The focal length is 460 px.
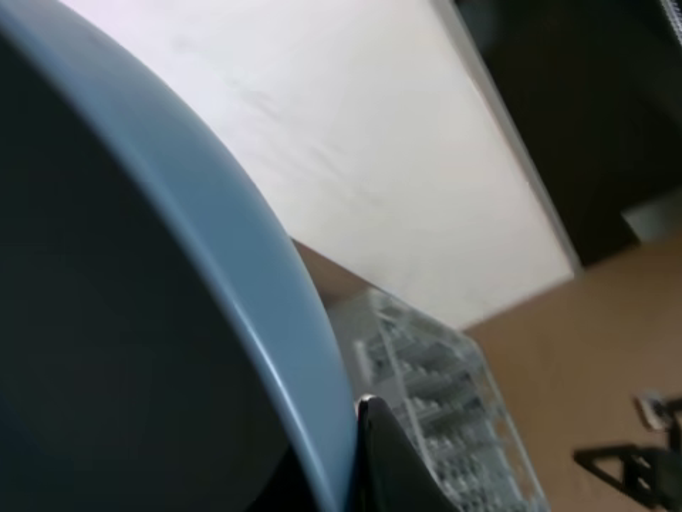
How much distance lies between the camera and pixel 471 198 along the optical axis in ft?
2.650

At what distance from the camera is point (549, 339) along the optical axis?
3.901ft

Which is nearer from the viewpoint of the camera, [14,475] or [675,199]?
[14,475]

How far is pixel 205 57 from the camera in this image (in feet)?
1.569

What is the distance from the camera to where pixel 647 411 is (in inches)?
21.58

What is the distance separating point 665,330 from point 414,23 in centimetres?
96.7

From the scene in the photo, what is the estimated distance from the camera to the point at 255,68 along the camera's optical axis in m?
0.502

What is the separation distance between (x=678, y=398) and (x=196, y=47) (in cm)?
68.0

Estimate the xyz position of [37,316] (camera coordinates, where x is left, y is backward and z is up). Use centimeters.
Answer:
(9.0, -13.8, -1.8)

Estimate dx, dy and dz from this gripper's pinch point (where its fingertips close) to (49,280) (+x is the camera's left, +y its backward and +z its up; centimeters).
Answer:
(8.4, -3.7, 2.7)

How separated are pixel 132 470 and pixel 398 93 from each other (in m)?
0.530

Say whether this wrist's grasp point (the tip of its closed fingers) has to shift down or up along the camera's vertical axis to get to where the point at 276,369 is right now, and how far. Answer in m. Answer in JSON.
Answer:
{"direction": "up", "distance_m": 0.019}

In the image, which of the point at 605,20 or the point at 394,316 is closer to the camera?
the point at 605,20

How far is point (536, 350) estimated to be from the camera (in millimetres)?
1196

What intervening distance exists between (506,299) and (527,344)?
0.434 feet

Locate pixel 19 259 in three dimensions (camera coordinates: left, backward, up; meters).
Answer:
(0.091, -0.131, -0.001)

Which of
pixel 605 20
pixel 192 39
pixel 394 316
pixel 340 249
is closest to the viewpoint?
pixel 192 39

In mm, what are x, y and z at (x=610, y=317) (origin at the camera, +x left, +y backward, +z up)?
(-669, -1126, -154)

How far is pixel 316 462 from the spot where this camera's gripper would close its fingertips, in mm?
37

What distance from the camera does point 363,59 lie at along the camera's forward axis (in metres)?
0.526

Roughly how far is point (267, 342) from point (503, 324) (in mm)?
1303

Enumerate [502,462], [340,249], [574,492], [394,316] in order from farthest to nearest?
[574,492]
[502,462]
[340,249]
[394,316]

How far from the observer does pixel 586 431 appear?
1058 mm

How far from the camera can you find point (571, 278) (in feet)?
3.990

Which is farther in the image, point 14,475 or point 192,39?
point 192,39

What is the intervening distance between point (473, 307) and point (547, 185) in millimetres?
455

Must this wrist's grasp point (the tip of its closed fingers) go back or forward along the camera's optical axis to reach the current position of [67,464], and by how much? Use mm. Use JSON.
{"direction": "forward", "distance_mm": 57}
